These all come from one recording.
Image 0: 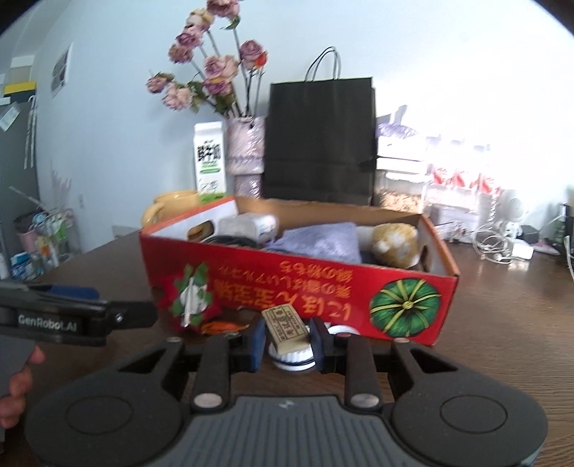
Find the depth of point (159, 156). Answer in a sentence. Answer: Along the camera's viewing axis, point (159, 156) is 88.7cm out.
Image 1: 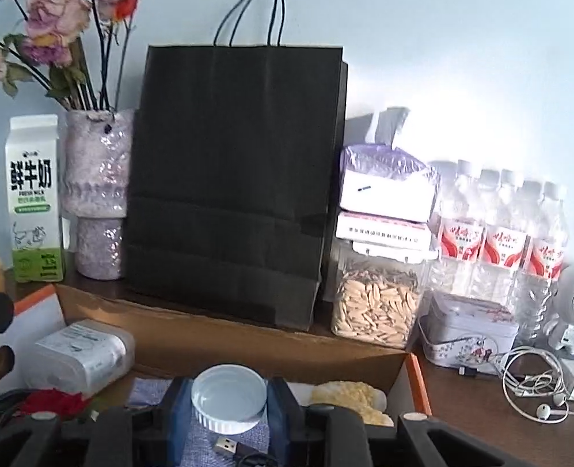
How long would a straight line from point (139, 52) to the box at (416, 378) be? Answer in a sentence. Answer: Measured in 3D, the distance from point (139, 52) to the box at (416, 378) is 58.1cm.
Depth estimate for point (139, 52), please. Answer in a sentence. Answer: The z-distance from the camera to point (139, 52) is 58.9cm.
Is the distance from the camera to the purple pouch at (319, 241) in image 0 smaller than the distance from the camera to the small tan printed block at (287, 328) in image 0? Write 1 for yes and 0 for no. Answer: 0
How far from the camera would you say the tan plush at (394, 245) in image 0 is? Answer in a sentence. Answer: The tan plush at (394, 245) in image 0 lies at roughly 28.5cm from the camera.
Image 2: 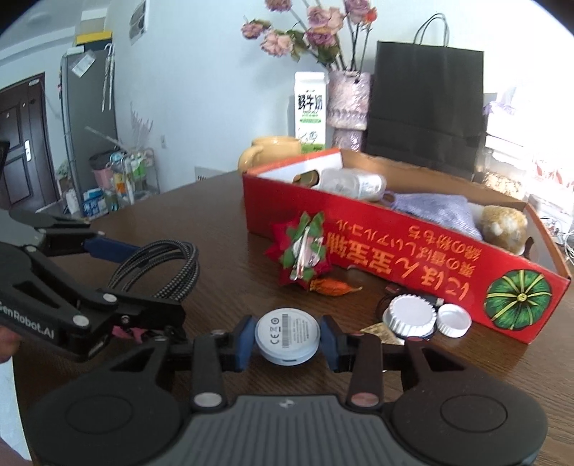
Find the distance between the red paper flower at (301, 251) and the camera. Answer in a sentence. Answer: In camera coordinates, the red paper flower at (301, 251) has a depth of 21.2cm.
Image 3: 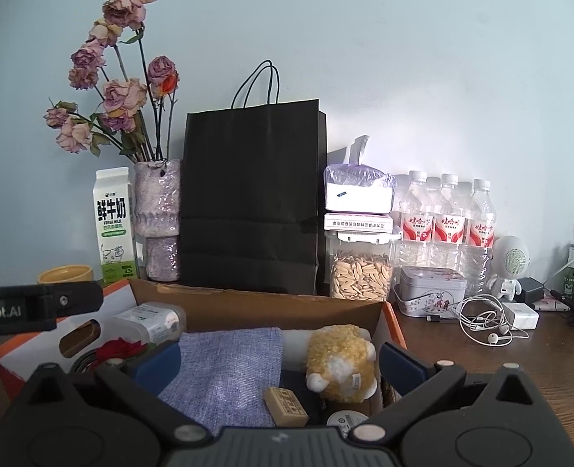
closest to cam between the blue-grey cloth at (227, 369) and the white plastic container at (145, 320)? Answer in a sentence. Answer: Between the white plastic container at (145, 320) and the blue-grey cloth at (227, 369), the nearer to the camera turns out to be the blue-grey cloth.
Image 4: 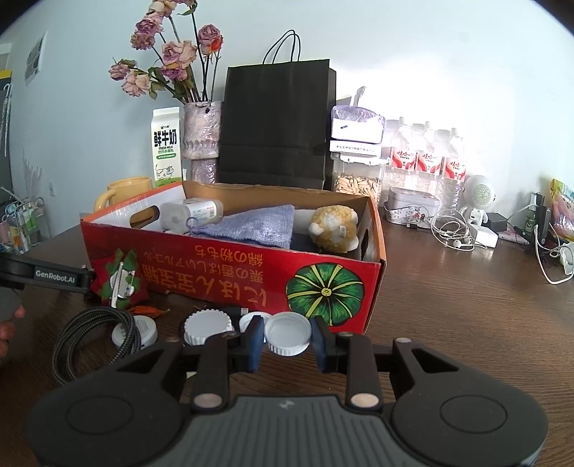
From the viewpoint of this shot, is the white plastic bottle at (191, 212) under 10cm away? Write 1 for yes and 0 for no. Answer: 0
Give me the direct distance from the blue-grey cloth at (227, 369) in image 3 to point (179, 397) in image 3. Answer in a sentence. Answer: Measured point to point, the blue-grey cloth at (227, 369) in image 3 and point (179, 397) in image 3 are 4.7cm apart.
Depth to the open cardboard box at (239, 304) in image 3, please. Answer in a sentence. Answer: The open cardboard box at (239, 304) in image 3 appears at a camera distance of 33.8cm.
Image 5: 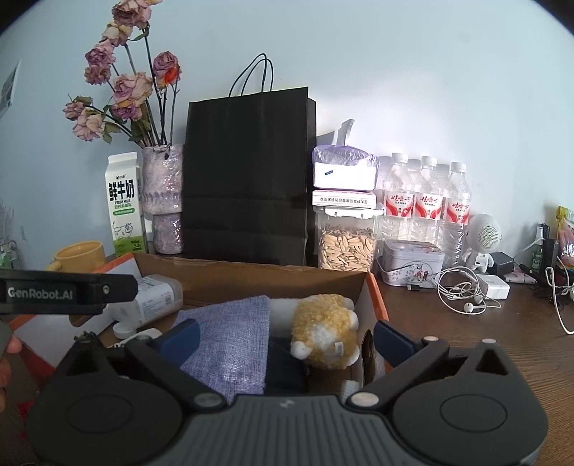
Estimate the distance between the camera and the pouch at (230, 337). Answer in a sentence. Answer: The pouch at (230, 337) sits 19.8cm from the camera.
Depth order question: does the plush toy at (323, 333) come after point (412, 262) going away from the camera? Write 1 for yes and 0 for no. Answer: 0
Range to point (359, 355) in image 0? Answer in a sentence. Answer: The depth of point (359, 355) in image 0 is 7.9cm.
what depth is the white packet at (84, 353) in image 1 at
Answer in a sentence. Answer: The camera sees the white packet at (84, 353) in image 1 at a depth of 29.4cm.
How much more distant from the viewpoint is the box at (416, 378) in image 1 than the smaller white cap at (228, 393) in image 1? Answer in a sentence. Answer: With the smaller white cap at (228, 393) in image 1 set to zero depth, the box at (416, 378) in image 1 sits at 15.4cm.
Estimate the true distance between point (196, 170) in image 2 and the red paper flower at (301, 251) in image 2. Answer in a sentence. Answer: The distance separating point (196, 170) in image 2 and the red paper flower at (301, 251) in image 2 is roughly 128.3cm.
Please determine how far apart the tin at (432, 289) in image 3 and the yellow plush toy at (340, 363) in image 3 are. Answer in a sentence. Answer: The estimated distance from the yellow plush toy at (340, 363) in image 3 to the tin at (432, 289) in image 3 is 28.5cm.
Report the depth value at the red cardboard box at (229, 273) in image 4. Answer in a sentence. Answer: In camera coordinates, the red cardboard box at (229, 273) in image 4 has a depth of 21.3cm.
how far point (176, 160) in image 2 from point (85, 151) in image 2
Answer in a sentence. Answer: A straight line from point (176, 160) in image 2 to point (85, 151) in image 2 would be 139.6cm long.
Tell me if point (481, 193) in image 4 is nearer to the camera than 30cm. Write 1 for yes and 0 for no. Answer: 0
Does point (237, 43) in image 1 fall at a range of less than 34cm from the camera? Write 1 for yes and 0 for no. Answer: 0
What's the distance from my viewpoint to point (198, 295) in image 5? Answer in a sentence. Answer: The depth at point (198, 295) in image 5 is 34.0cm.
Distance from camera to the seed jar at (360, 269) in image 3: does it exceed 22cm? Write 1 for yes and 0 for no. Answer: 1
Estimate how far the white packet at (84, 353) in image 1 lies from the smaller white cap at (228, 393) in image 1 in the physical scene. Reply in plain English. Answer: Straight-line distance, the smaller white cap at (228, 393) in image 1 to the white packet at (84, 353) in image 1: 21.7cm.
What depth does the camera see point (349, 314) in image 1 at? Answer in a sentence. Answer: Relative to the camera, point (349, 314) in image 1 sits at a depth of 48.5cm.
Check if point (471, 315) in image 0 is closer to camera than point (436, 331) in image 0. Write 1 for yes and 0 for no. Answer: 0
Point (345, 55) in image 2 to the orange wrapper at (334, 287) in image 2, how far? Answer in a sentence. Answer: In the real scene, point (345, 55) in image 2 and the orange wrapper at (334, 287) in image 2 are separated by 60.6cm, point to point.
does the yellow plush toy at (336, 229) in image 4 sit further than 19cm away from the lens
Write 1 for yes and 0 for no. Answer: 1
